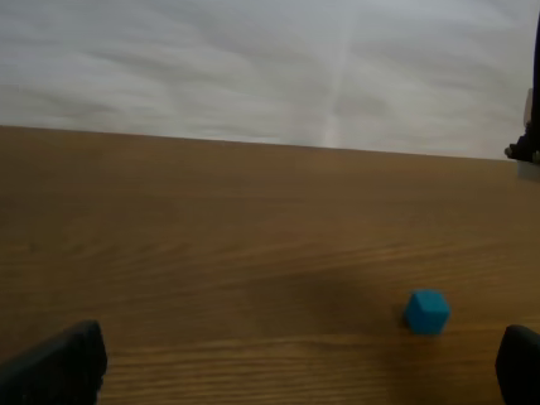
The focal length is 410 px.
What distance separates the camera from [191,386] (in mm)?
278

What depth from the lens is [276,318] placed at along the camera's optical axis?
340 mm

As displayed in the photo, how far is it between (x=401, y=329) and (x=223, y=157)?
346 mm

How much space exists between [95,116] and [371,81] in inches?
16.13

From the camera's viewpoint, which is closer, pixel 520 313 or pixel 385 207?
pixel 520 313

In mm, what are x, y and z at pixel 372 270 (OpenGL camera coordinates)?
(105, -69, -412)

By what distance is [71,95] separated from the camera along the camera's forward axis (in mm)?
562

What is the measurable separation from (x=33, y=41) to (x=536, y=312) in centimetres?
65.2

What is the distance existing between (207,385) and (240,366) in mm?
27

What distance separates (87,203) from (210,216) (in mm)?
127

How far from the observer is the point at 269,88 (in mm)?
606

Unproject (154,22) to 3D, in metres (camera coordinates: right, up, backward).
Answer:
(-0.147, 0.232, -0.531)

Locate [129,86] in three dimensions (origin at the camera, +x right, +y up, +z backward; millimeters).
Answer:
(-191, 159, -570)

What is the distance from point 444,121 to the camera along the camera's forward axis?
688 mm

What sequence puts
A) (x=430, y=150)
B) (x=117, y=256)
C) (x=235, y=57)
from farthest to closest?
(x=430, y=150), (x=235, y=57), (x=117, y=256)

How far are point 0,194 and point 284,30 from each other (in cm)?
39.7

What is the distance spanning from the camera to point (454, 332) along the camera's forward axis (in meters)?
0.353

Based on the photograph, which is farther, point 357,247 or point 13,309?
point 357,247

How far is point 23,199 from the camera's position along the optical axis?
16.98 inches

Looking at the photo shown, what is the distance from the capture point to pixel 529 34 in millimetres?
625

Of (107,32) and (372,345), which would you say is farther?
(107,32)

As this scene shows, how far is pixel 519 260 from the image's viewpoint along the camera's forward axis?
0.468m

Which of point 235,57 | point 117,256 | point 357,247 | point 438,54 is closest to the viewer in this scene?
point 117,256
